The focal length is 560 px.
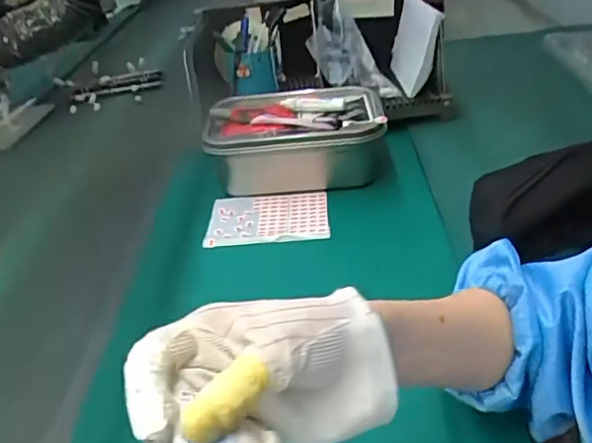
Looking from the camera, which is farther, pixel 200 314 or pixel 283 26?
pixel 283 26

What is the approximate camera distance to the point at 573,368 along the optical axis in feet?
1.208

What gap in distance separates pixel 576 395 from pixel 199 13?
93.4cm

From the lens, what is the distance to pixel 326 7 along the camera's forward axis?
1020mm

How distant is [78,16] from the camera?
1047mm

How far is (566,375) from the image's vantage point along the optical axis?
375 mm

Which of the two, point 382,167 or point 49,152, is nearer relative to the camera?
point 382,167

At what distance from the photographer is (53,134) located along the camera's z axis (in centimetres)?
104.4

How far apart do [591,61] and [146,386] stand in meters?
1.147

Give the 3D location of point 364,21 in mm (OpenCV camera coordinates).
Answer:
(132, -388, 1090)

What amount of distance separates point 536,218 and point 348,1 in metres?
0.635

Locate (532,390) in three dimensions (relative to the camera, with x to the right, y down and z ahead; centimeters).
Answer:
(16.0, 11.4, 38.0)

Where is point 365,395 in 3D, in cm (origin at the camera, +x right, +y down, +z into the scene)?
(3.4, 8.6, 28.0)

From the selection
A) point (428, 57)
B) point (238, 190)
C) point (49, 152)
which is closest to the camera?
point (238, 190)

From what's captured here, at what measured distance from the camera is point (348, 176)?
0.767 m

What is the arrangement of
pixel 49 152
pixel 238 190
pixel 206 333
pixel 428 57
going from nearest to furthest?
pixel 206 333, pixel 238 190, pixel 428 57, pixel 49 152

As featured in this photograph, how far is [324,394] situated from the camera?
0.905 ft

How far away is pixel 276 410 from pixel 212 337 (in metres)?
0.045

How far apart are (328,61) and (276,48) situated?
0.330 ft

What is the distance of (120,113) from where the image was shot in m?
1.127

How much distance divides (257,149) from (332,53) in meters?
0.338

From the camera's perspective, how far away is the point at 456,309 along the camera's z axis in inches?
14.70

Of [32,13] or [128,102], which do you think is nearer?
[32,13]
